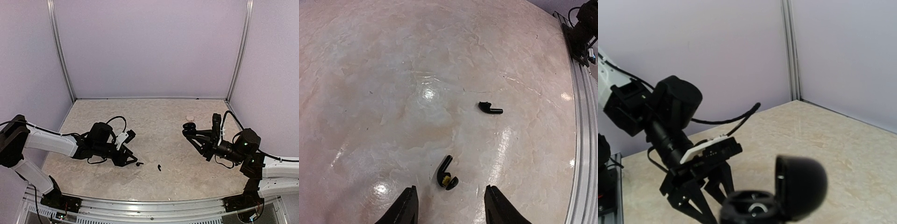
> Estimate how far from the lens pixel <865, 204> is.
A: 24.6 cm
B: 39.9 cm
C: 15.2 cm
B: 39.9 cm
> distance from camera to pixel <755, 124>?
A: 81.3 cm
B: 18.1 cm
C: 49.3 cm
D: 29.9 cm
A: 81.3 cm
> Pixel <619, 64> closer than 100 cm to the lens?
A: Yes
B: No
A: Yes
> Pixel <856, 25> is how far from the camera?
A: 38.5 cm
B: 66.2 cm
B: 66.2 cm
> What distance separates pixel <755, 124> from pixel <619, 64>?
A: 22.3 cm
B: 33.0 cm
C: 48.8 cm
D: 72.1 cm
C: 48.8 cm
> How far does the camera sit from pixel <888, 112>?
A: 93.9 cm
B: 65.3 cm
B: 65.3 cm
